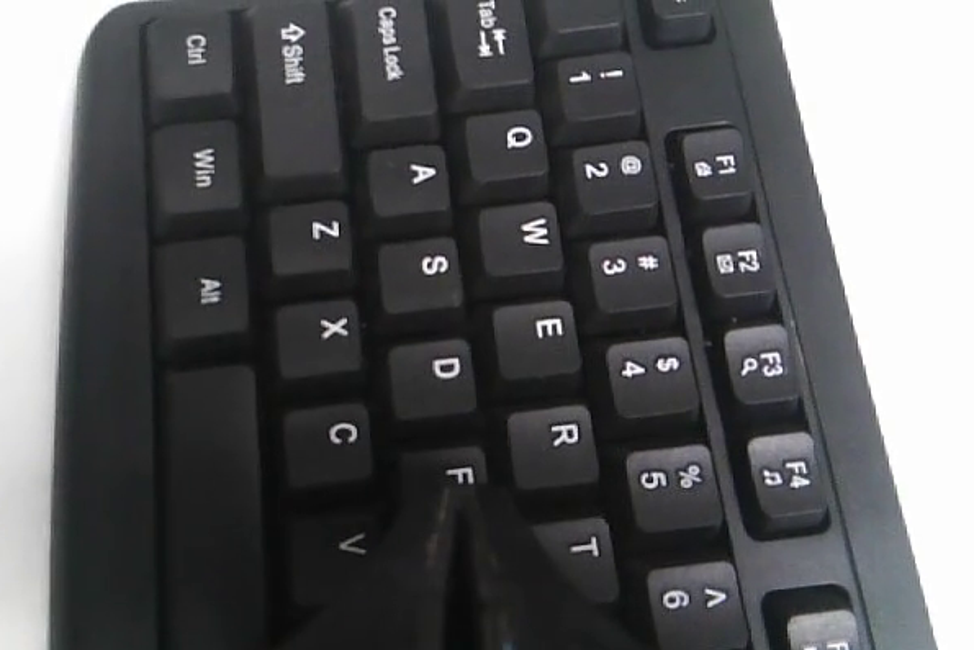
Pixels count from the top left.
**Which gripper-frame move puts the fingers right at the space bar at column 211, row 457? Use mm. Just the number. Count right and up and forward as positive.**
[-41, +10, +22]

